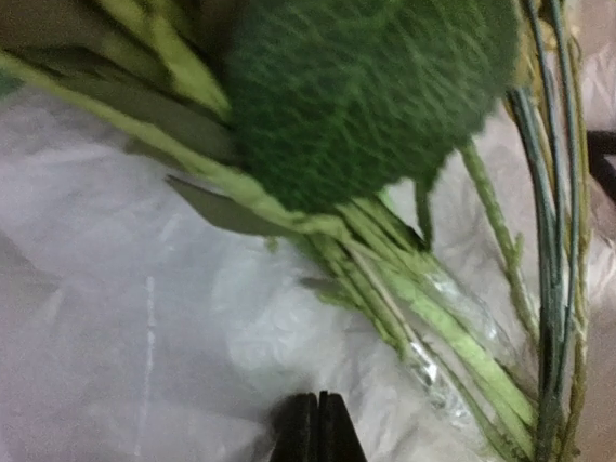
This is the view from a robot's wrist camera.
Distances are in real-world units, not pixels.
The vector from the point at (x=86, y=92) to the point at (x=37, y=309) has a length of 5.9 cm.
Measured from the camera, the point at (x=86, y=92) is 3.8 cm away.
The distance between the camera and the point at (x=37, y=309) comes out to 6.9 cm.
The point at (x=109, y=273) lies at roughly 7.6 cm from the camera.
